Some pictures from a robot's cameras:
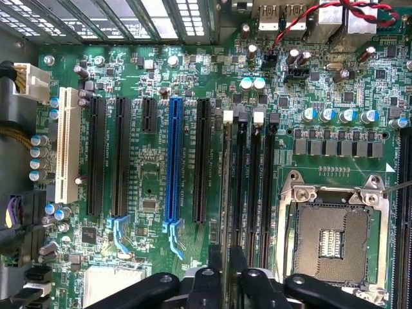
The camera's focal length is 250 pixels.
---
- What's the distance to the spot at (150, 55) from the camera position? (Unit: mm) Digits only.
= 194
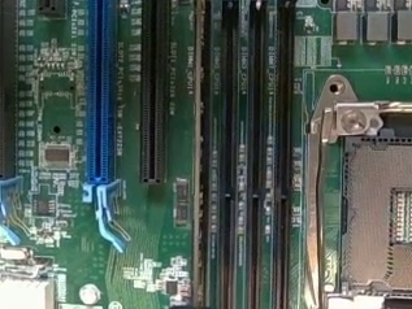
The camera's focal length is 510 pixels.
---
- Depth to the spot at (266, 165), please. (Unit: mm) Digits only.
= 196
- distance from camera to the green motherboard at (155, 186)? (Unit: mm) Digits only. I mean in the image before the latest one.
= 195
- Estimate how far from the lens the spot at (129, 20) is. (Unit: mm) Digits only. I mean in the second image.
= 196
